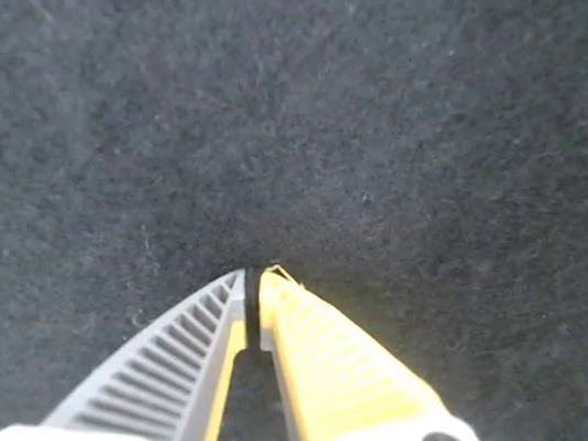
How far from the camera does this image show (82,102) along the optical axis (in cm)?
9.3

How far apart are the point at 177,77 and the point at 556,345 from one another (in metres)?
0.107

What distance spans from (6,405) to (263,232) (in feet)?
0.267

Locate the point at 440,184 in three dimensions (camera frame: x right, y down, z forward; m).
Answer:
(0.030, -0.008, 0.104)

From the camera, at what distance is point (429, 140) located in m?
0.100

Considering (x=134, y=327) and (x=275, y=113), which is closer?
(x=275, y=113)

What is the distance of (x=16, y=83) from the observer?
0.091 metres

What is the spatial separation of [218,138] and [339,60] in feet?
0.090

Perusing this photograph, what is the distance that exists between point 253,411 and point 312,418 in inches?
2.24

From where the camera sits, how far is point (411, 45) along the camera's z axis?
9.1 centimetres

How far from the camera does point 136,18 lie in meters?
0.087

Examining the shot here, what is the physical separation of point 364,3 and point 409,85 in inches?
0.68

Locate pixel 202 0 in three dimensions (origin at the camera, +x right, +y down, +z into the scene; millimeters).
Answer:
(-16, -38, 86)

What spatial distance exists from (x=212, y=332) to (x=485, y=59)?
0.073 meters

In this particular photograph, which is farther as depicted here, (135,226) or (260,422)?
(260,422)

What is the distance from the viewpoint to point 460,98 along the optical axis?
96 mm

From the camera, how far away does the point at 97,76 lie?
0.299 feet

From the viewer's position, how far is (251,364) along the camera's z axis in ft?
0.408

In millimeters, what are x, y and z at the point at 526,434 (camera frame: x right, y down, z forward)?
(62, 57, 139)

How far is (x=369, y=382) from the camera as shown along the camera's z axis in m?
0.083

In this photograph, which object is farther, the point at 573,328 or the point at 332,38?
the point at 573,328
